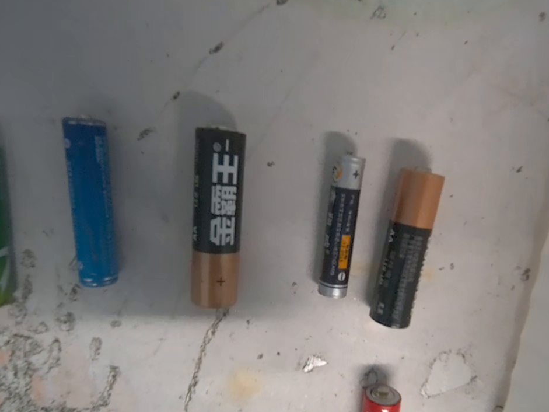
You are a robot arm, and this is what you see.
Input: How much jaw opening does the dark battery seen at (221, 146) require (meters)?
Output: 0.013m.
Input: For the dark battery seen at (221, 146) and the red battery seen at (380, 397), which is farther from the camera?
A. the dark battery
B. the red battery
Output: B.
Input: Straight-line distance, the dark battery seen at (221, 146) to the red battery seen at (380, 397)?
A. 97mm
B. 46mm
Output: A.
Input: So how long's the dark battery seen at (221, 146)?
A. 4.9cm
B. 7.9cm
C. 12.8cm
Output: A.
